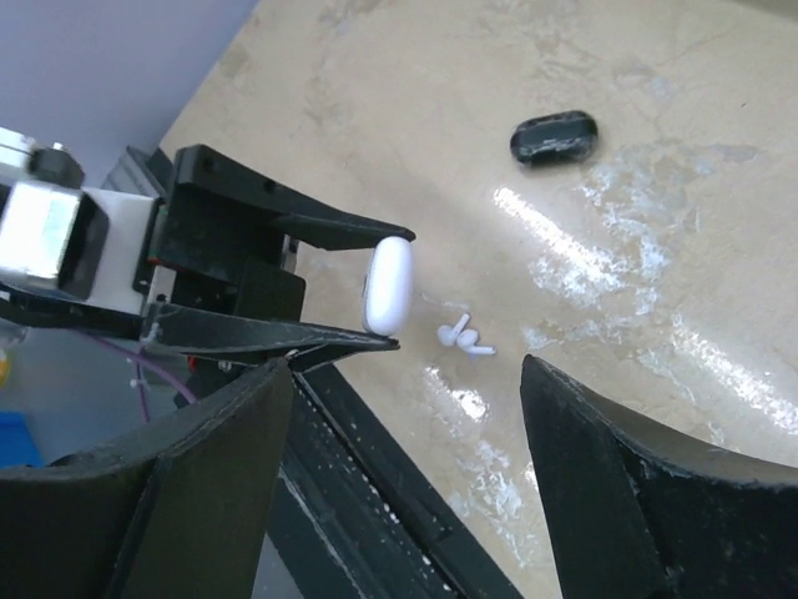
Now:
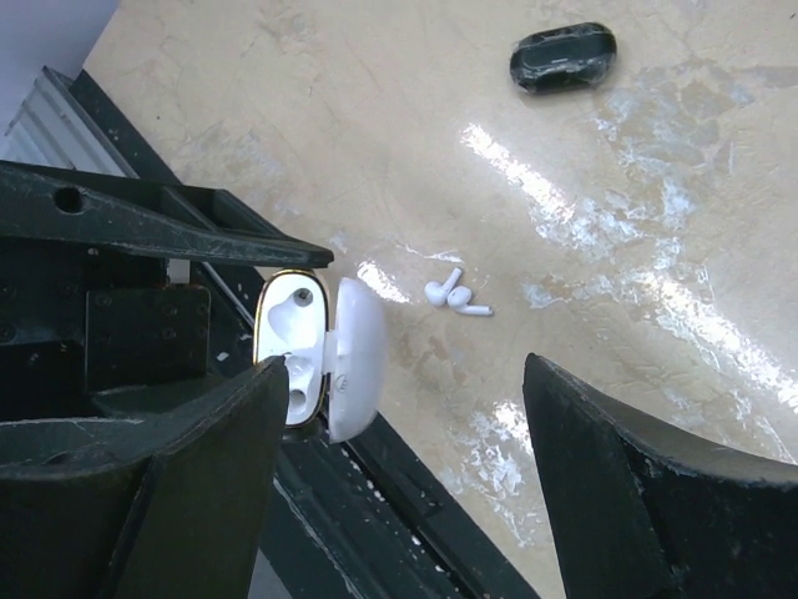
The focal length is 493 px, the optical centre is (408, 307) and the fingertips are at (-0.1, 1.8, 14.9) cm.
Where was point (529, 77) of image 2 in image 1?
[525, 154]
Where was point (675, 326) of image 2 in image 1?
[654, 364]
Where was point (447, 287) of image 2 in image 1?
[456, 330]
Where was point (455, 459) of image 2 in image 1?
[463, 485]
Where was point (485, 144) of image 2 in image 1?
[490, 209]
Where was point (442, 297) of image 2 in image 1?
[452, 338]
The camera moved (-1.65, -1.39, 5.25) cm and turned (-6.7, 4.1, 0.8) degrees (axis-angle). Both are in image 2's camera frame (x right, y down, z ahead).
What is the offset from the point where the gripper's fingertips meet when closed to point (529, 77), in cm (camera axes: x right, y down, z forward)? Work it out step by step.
In image 1: (525, 154)
Lens distortion: small
With the camera's turn undone = (525, 154) rotated by (6.7, -4.1, -0.8) degrees = (490, 89)
Shift in x = 490 - 529 = -39 px
Pixels from centre = 490 - 408 = 82 px
Depth = (focal length * move right - pixels from centre * move ahead) / shift = (493 * (-1.65) - 82 * 5.25) / (-39) = (-813.45 - 430.5) / (-39) = -1243.95 / (-39) = 31.9 cm
Right of the camera = (x - centre x) * depth / focal length = (529 - 408) * 31.9 / 493 = 7.8 cm
Down from the camera = (y - centre y) * depth / focal length = (77 - 307) * 31.9 / 493 = -14.9 cm
From the fingertips = (right, down, depth) - fingertips = (7.8, -14.9, 31.9) - (-0.1, 1.8, 14.9) = (7.9, -16.7, 17.0) cm
Is that point where the fingertips would close? no
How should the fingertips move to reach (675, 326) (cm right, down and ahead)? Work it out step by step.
In image 1: (654, 364)
Lens distortion: small
With the camera's turn undone = (654, 364) rotated by (6.7, -4.1, -0.8) degrees = (610, 302)
Shift in x = 610 - 675 = -65 px
Pixels from centre = 610 - 408 = 202 px
Depth = (focal length * move right - pixels from centre * move ahead) / shift = (493 * (-1.65) - 202 * 5.25) / (-65) = (-813.45 - 1060.5) / (-65) = -1873.95 / (-65) = 28.8 cm
Right of the camera = (x - centre x) * depth / focal length = (675 - 408) * 28.8 / 493 = 15.6 cm
Down from the camera = (y - centre y) * depth / focal length = (326 - 307) * 28.8 / 493 = 1.1 cm
From the fingertips = (right, down, depth) - fingertips = (15.6, 1.1, 28.8) - (-0.1, 1.8, 14.9) = (15.7, -0.7, 13.9) cm
Is that point where the fingertips would close? no
